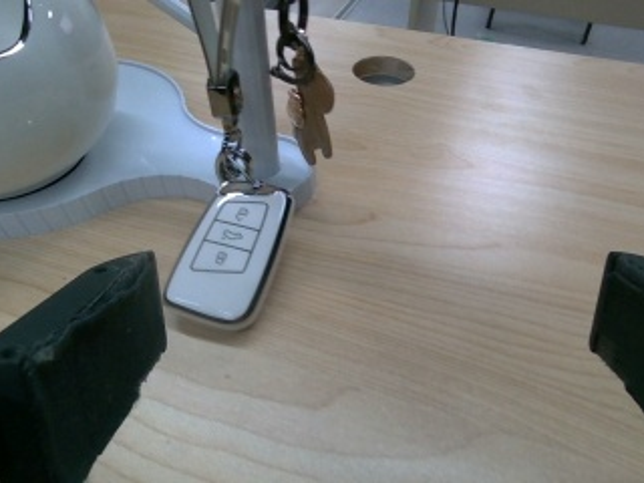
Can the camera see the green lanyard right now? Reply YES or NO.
NO
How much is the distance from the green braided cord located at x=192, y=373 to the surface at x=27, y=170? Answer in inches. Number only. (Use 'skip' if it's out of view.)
skip
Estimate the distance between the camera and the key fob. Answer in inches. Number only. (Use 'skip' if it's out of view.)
7.3
